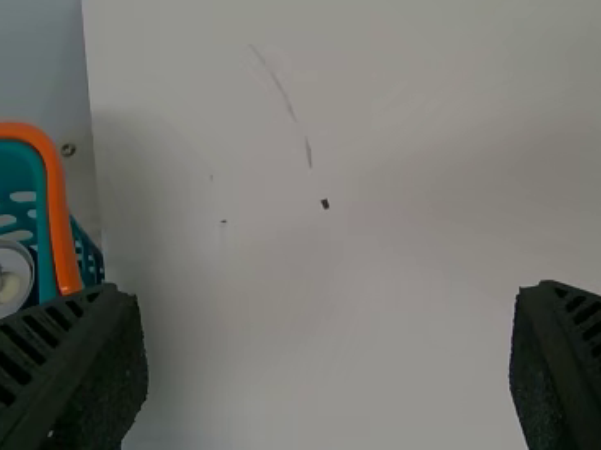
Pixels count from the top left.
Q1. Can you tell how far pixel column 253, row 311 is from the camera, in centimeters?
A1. 34.1

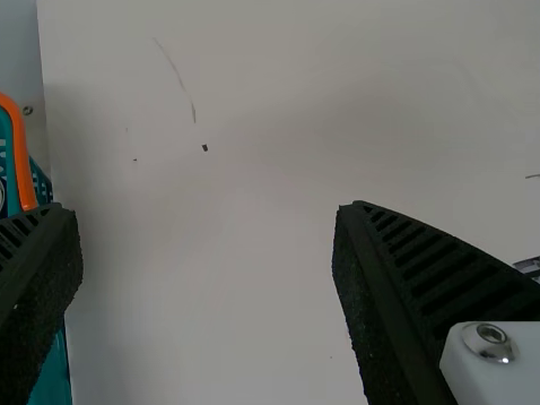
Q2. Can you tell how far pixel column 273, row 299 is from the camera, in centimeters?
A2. 31.3

